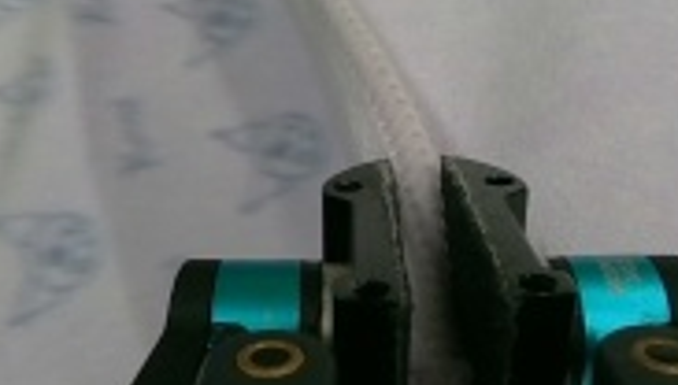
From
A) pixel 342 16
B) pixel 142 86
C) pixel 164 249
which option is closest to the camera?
pixel 342 16

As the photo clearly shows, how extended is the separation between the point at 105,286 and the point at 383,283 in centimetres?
12.2

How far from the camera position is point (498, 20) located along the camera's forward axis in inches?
7.98

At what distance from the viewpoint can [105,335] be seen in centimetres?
18.0

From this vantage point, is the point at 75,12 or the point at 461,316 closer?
the point at 461,316

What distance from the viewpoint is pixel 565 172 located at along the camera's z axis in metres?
0.18

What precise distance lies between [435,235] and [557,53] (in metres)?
0.10

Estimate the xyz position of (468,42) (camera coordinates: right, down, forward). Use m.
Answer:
(0.032, -0.037, 0.200)

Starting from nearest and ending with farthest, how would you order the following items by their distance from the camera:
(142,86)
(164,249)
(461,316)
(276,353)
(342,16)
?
(276,353) → (461,316) → (342,16) → (164,249) → (142,86)

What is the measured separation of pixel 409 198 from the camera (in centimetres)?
12.1

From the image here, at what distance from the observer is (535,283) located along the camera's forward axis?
0.266ft

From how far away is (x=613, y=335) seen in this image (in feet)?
0.24

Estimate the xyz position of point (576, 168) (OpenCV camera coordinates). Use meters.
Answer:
(0.052, -0.005, 0.177)

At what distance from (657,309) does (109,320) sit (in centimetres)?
13.3

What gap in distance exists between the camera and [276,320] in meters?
0.08

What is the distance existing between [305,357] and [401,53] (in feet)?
0.46

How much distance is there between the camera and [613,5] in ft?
0.65

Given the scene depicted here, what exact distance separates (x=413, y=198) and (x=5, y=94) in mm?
157

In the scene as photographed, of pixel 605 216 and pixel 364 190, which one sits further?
pixel 605 216

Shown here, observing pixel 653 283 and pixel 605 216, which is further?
pixel 605 216

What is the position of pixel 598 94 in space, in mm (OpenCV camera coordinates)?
(60, -23, 187)

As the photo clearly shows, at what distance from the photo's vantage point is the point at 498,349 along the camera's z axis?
0.08 metres

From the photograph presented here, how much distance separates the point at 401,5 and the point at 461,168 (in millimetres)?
109
